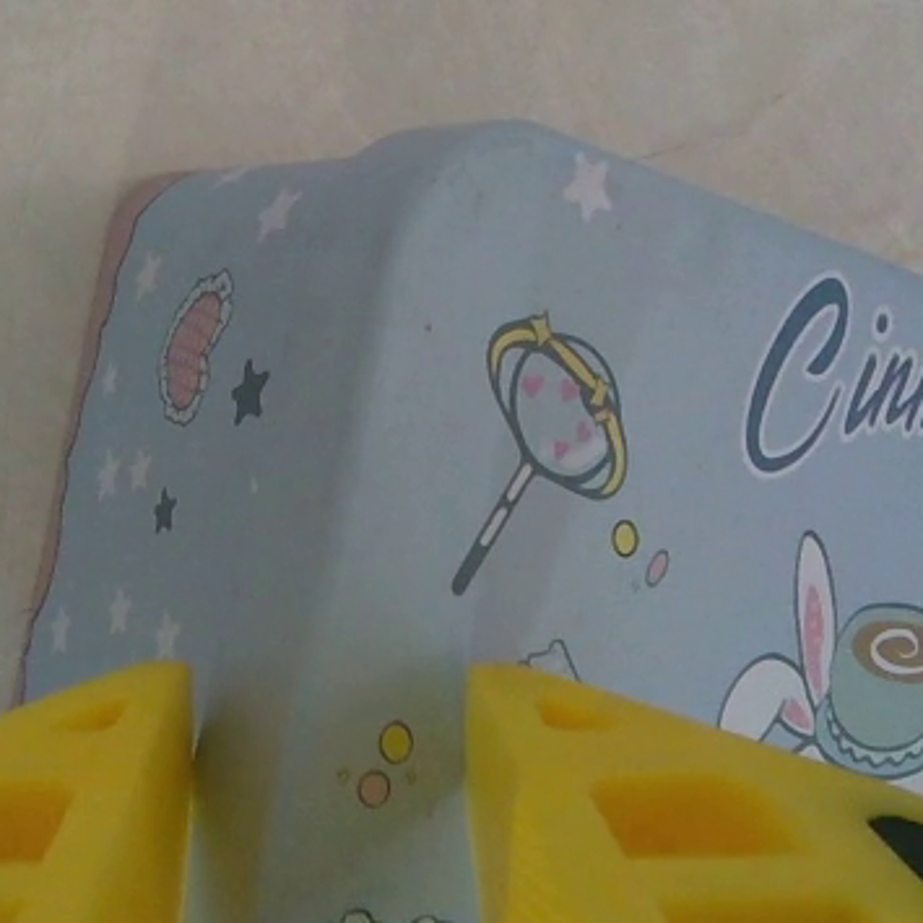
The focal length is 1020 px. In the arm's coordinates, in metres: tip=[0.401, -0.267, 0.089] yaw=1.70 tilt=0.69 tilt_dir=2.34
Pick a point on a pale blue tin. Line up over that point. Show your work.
Pale blue tin: pixel (674, 409)
Going straight down, the gripper lands at: (329, 717)
Offset right in the picture ≈ 0.033 m
Offset up in the picture ≈ 0.026 m
Picture right, in the arm's axes = (cos(yaw), sin(yaw)) = (cos(1.70), sin(1.70)) = (-0.129, 0.992)
Picture up, in the arm's axes = (-sin(yaw), cos(yaw)) = (-0.992, -0.129)
Move = offset right × picture right + offset up × picture up = 0.033 × (-0.129, 0.992) + 0.026 × (-0.992, -0.129) = (-0.030, 0.029) m
Goal = tip + move = (0.401, -0.267) + (-0.030, 0.029) = (0.371, -0.238) m
Distance to move = √((-0.030)² + 0.029²) = 0.042 m
Lined up already (within 0.02 m)? 0.042 ≥ 0.02, so no
